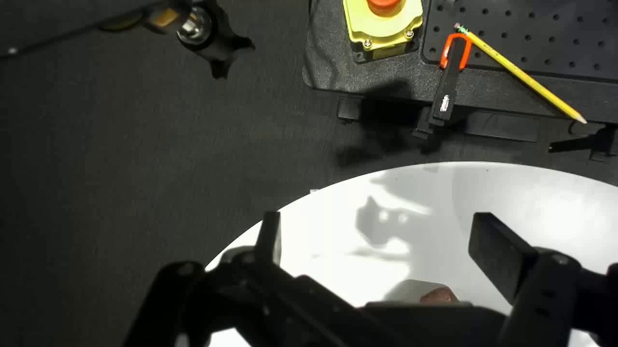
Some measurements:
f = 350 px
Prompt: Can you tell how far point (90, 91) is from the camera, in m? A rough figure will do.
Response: 1.4 m

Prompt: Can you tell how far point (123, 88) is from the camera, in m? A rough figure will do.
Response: 1.4 m

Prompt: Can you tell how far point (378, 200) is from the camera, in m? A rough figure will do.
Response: 0.5 m

